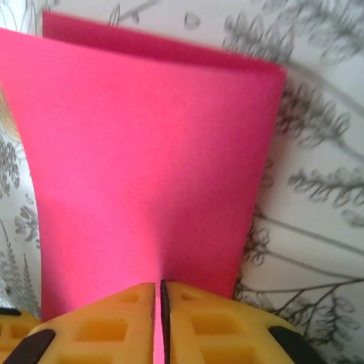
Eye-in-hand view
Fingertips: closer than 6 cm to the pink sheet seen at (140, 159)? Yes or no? Yes.
